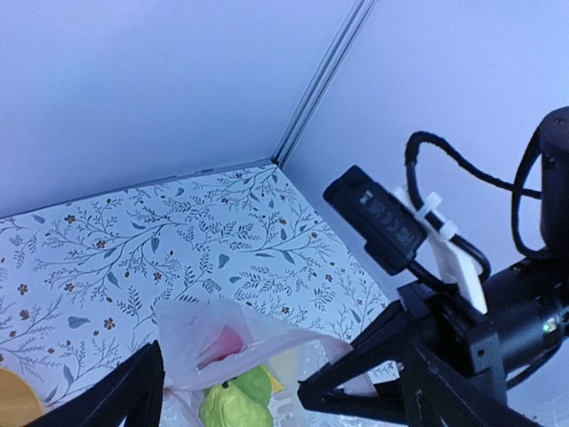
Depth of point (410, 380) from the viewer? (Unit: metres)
0.085 m
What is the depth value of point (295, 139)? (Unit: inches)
29.7 in
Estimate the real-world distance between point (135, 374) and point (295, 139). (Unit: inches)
28.4 in
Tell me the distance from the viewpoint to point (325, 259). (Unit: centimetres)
60.6 cm
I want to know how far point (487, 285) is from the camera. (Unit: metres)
0.128 m
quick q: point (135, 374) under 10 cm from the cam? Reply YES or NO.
YES
